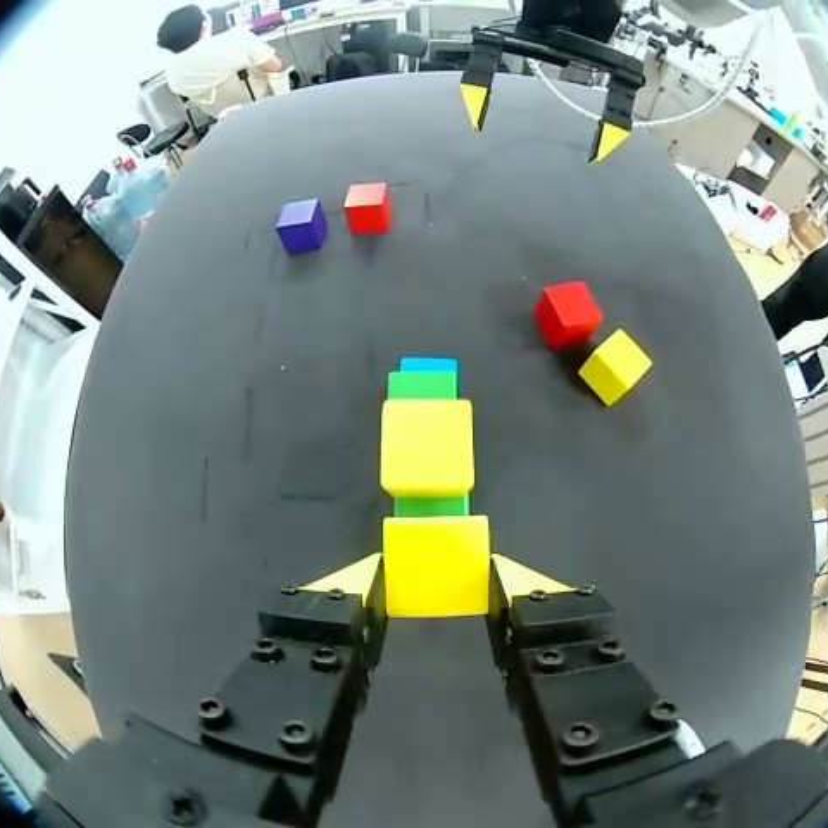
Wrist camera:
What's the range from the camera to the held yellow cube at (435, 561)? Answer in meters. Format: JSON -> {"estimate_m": 0.099}
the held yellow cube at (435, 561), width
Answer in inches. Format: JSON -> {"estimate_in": 1.2}
